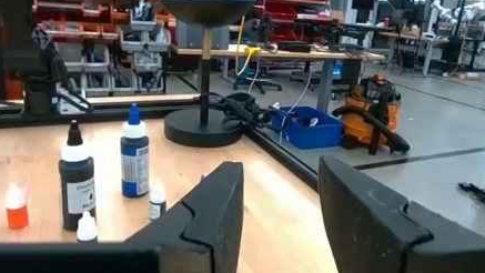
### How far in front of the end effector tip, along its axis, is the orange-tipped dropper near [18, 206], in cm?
22.5 cm.

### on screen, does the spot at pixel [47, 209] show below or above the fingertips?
Below.

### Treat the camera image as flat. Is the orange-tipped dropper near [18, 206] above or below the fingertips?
Below.

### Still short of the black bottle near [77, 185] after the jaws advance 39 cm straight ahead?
No.

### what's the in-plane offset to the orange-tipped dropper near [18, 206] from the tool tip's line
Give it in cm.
25.8 cm left, then 17.8 cm down.

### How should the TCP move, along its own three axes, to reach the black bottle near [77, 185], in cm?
19.2 cm left, then 15.5 cm down, then 23.0 cm forward.

